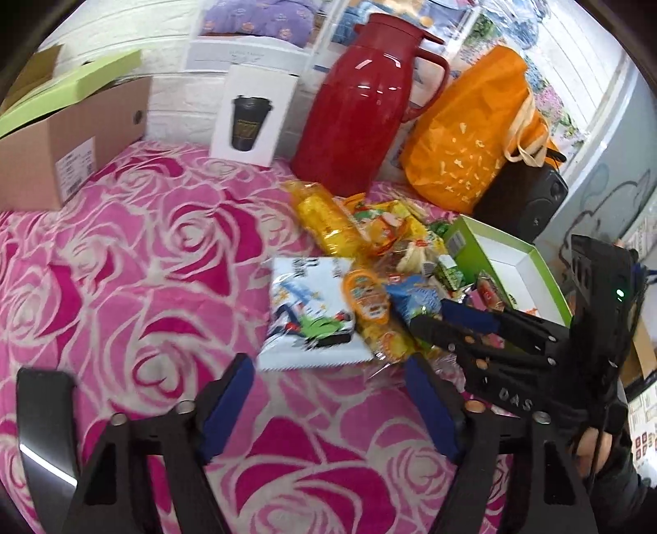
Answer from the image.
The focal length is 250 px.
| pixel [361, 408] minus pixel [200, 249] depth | -3.0 cm |
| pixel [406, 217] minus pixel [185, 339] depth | 12.8 cm |
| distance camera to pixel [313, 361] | 17.3 cm |
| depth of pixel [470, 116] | 28.7 cm |
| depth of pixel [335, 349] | 17.7 cm |
